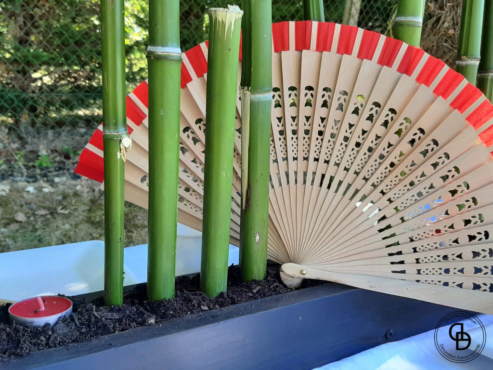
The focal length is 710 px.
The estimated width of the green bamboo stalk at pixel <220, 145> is 18 millimeters.
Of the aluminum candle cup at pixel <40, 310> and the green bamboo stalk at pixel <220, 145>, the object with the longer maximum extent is the green bamboo stalk.
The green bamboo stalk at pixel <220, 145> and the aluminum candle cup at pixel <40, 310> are 151 millimeters apart.
